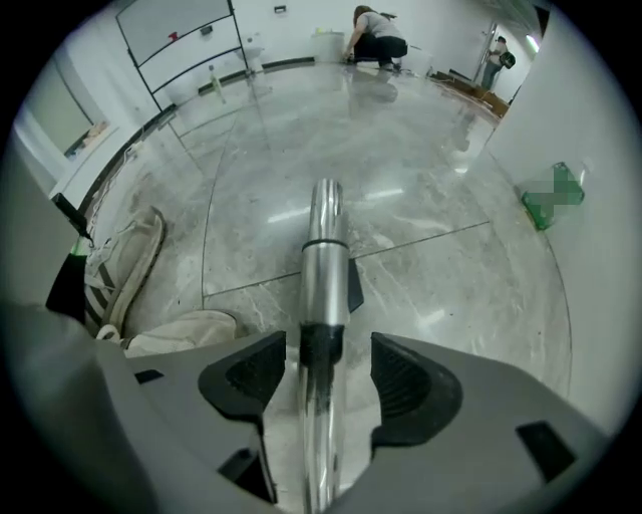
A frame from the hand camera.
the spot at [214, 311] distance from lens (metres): 0.124
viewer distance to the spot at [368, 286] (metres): 0.134
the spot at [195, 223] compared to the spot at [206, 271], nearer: spot at [206, 271]
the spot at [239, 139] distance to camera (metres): 0.247
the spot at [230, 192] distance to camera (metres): 0.186
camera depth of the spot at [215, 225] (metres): 0.167
